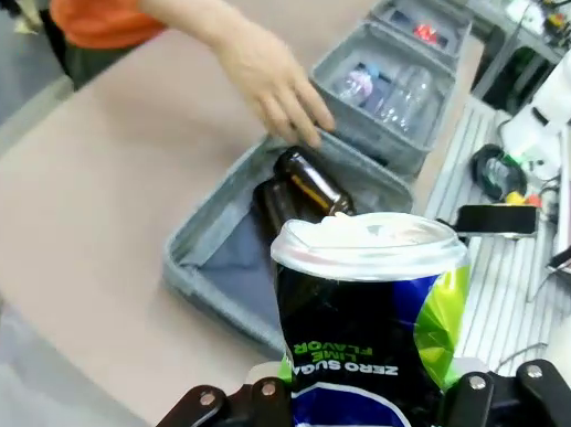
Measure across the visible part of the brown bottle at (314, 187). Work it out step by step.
Physical size ~ 4.3 cm
Edges: (307, 197), (327, 172)
Apparent size = sqrt((327 - 307)**2 + (197 - 172)**2) = 32 px
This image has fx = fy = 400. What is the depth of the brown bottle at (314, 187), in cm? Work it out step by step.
Depth = focal length * physical size / apparent size = 400 * 4.3 / 32 = 53.8 cm
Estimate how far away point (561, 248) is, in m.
0.78
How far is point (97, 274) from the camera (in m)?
0.47
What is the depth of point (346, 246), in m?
0.10
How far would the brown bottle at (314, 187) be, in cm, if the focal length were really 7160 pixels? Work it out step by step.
Depth = focal length * physical size / apparent size = 7160 * 4.3 / 32 = 962.1 cm
